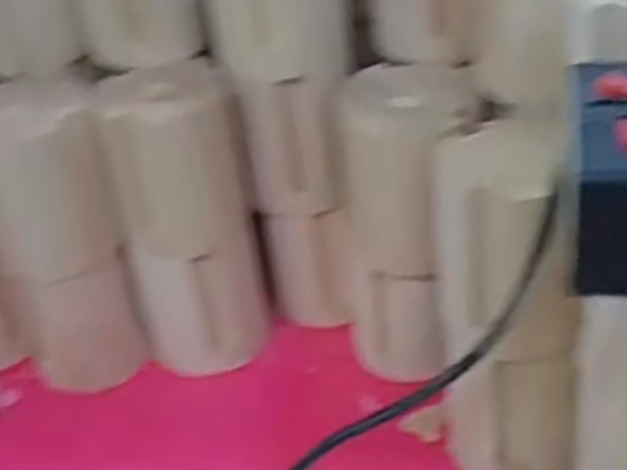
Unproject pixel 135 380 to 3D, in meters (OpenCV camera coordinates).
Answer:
(-0.119, 0.098, 0.666)

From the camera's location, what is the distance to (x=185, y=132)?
0.575 meters

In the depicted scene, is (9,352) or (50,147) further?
(9,352)

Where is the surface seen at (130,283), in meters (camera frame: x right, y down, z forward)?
(-0.119, 0.032, 0.645)

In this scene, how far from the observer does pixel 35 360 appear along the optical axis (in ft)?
2.230

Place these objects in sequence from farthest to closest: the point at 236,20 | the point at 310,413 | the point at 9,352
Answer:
the point at 9,352
the point at 310,413
the point at 236,20

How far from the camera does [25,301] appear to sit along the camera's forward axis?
25.57 inches

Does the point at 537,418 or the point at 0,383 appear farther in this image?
the point at 0,383

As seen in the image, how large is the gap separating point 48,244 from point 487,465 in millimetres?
299

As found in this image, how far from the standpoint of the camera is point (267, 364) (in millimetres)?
661

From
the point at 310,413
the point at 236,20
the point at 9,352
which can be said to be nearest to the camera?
the point at 236,20

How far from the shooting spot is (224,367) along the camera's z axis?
0.659 m

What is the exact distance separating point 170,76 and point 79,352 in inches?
7.81

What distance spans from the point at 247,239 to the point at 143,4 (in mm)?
166

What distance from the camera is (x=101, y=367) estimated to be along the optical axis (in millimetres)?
666

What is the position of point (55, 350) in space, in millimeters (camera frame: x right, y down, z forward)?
(-173, 78, 666)

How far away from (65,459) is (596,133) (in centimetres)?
44.4

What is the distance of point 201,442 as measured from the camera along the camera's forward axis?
61.9 centimetres

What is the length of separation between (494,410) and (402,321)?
109 millimetres

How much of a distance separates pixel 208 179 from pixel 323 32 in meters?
0.115

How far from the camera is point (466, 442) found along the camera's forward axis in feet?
1.852

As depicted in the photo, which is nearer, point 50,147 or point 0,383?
point 50,147

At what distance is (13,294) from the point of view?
25.56 inches
